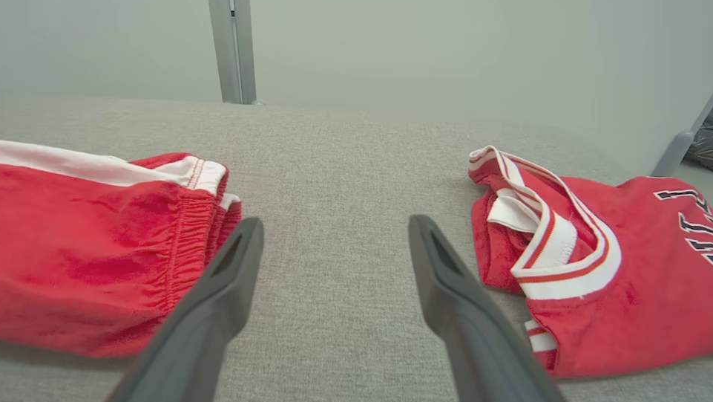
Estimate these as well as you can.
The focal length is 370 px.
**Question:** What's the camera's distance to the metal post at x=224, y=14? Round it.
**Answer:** It's roughly 66 cm from the lens.

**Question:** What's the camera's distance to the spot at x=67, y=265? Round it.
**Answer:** It's roughly 18 cm from the lens.

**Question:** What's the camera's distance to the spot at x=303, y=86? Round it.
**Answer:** It's roughly 76 cm from the lens.

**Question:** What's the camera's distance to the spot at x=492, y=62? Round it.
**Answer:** It's roughly 74 cm from the lens.

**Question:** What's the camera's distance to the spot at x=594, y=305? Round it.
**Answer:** It's roughly 21 cm from the lens.

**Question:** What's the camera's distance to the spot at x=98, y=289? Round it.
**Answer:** It's roughly 18 cm from the lens.

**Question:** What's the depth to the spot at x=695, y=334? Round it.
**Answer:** 20 cm, roughly.

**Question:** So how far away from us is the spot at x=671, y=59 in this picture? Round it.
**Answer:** About 74 cm from the camera.

